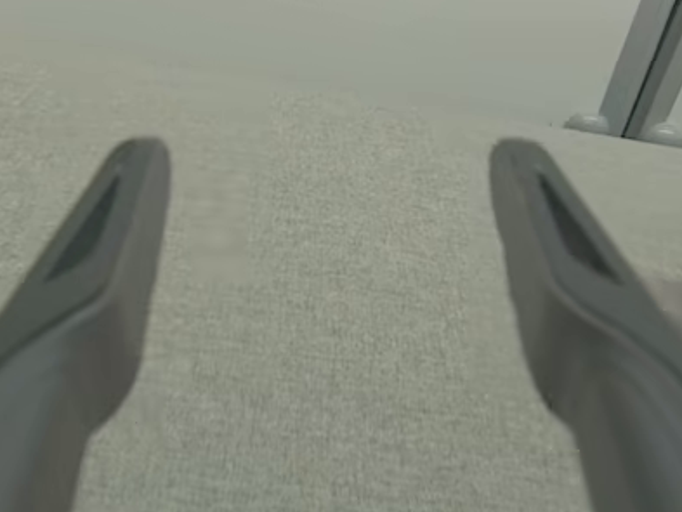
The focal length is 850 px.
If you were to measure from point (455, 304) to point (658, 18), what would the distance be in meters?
0.51

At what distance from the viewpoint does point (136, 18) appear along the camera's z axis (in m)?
0.72

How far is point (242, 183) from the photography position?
348mm

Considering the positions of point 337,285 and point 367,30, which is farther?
point 367,30

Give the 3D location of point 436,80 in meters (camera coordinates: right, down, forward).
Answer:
(0.085, -0.155, 0.739)

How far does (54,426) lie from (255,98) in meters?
0.35

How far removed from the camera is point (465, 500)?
243 mm

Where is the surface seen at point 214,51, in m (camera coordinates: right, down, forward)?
(-0.112, -0.180, 0.731)

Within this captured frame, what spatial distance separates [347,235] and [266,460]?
4.25 inches

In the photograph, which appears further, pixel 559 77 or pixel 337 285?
pixel 559 77

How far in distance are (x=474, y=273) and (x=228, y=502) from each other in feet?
0.43

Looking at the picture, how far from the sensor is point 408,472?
0.25 m

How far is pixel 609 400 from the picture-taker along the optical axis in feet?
0.25

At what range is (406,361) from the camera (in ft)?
0.92

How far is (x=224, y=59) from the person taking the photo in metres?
0.73

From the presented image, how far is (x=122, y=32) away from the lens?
0.73 meters

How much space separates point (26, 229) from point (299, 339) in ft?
0.35

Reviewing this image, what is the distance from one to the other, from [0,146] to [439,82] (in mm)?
467

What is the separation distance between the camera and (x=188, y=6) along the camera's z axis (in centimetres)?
70.8

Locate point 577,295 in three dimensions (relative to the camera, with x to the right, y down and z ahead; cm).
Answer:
(2.2, 0.4, 8.1)
